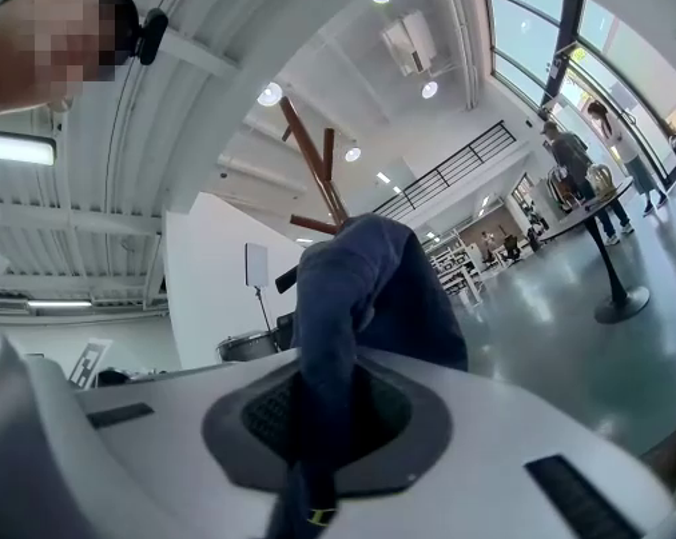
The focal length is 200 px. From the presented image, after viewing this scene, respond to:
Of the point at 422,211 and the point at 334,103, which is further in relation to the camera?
the point at 422,211

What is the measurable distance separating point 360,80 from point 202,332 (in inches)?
206.30

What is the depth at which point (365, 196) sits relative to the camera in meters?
6.14

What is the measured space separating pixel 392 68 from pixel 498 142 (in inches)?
125.22

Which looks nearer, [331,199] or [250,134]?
[331,199]

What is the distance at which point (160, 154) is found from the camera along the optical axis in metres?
1.22

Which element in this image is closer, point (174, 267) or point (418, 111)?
point (174, 267)

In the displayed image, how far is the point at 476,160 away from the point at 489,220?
2.25m

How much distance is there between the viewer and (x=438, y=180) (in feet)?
15.58

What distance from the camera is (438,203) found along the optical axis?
485.1 centimetres

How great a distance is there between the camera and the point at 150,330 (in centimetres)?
315.8

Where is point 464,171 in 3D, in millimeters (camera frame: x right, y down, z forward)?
(3296, -2454, 4364)

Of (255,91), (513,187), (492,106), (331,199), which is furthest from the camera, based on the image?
(513,187)

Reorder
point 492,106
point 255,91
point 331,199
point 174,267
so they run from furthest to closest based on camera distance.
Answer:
point 492,106 → point 174,267 → point 255,91 → point 331,199

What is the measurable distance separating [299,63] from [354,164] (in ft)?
10.54

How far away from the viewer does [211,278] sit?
78.16 inches

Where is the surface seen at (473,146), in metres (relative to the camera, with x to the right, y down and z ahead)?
(3.538, -3.073, 4.060)

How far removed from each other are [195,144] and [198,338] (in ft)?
5.55

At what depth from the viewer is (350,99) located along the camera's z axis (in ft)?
12.03

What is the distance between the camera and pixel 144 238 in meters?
1.96

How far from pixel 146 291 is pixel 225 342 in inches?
100.91

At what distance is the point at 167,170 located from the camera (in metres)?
1.40

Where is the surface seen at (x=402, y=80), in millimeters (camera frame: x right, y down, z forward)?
(1543, -4250, 3339)
